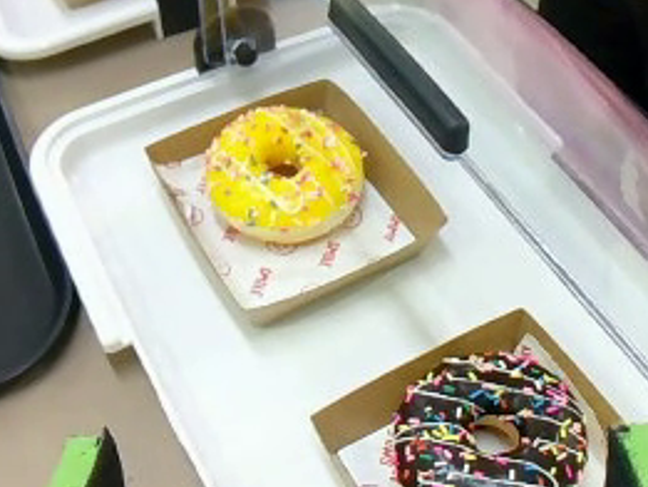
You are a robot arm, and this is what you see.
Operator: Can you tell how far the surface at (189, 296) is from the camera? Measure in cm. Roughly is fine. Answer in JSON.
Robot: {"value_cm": 51}
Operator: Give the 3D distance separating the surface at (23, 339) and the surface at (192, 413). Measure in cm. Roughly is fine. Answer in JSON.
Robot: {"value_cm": 11}
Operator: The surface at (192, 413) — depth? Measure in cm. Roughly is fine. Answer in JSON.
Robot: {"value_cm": 46}
